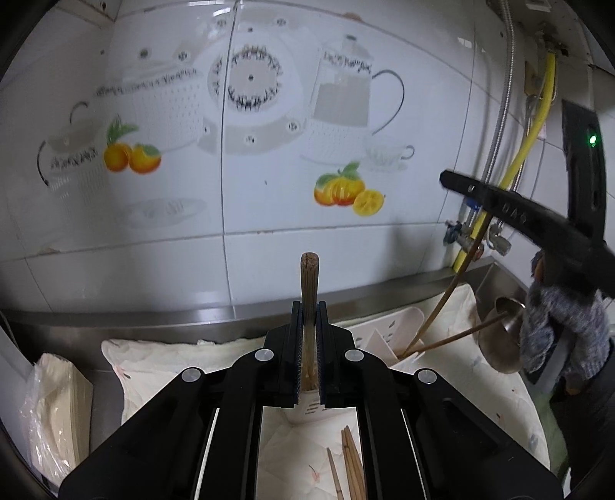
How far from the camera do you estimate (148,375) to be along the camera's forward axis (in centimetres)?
25.3

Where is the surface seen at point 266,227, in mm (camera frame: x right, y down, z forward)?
(-49, -24, 263)

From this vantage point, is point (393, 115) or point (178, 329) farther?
point (178, 329)

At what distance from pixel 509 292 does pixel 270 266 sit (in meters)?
0.610

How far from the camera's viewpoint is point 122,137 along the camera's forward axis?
0.151 m

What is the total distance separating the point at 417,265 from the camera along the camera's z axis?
40.8 cm

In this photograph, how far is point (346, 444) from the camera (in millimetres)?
242

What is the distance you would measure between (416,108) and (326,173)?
0.147 meters

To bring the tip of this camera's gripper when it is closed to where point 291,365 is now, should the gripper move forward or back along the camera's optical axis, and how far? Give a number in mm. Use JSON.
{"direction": "back", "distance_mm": 56}

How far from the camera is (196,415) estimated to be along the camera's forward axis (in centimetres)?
5.1

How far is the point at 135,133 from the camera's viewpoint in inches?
6.12

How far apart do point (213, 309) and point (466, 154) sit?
1.474 ft

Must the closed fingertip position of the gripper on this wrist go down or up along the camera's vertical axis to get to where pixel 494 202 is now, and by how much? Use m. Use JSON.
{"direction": "up", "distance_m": 0.064}

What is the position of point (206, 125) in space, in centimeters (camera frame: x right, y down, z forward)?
(-9.5, -11.2, 18.1)

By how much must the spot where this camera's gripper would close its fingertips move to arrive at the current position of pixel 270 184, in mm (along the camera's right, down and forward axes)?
(-40, -101, 106)

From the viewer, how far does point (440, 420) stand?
0.144 ft

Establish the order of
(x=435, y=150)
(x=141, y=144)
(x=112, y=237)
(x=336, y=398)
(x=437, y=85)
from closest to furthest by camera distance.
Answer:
1. (x=336, y=398)
2. (x=141, y=144)
3. (x=112, y=237)
4. (x=437, y=85)
5. (x=435, y=150)

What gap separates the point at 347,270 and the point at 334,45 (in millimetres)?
294

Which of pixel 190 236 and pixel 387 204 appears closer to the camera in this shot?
pixel 190 236

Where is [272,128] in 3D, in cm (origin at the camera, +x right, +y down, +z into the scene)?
(-3.6, -11.5, 20.5)

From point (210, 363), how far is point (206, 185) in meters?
0.233

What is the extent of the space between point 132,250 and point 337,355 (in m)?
0.254

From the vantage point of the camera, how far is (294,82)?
184 millimetres

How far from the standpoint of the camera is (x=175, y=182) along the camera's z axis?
19.9cm

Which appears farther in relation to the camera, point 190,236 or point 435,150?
point 435,150

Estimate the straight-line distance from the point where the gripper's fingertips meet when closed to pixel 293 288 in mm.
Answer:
201

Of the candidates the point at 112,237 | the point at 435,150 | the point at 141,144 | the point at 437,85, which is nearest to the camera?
the point at 141,144
